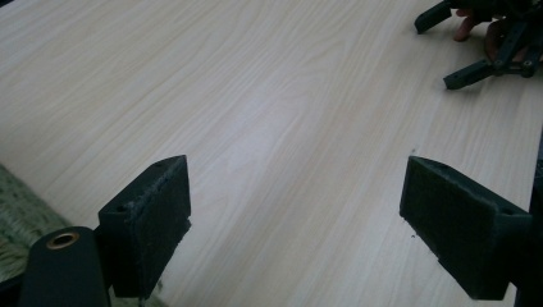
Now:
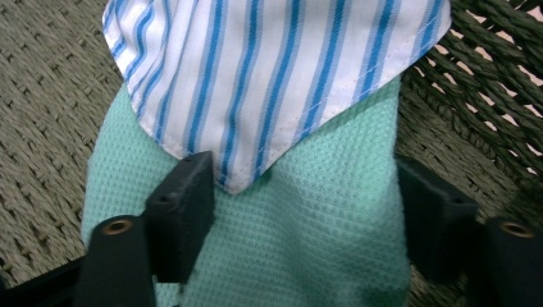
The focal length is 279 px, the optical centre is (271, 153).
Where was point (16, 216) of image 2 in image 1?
out of view
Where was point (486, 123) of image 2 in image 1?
out of view
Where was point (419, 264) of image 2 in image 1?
on the gripper
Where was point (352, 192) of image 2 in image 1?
out of view
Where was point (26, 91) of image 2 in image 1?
out of view
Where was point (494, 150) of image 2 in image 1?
out of view
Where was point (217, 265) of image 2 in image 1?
moved
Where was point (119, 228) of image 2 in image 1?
on the gripper
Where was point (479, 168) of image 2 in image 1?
out of view
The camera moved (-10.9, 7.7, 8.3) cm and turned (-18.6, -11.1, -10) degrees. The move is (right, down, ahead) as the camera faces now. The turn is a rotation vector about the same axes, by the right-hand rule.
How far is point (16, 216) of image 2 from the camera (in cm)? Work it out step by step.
In image 1: out of view, so can't triangulate
Depth by eye ~ 14.4 cm
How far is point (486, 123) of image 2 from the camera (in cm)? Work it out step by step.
In image 1: out of view, so can't triangulate
Depth by eye ~ 12.6 cm
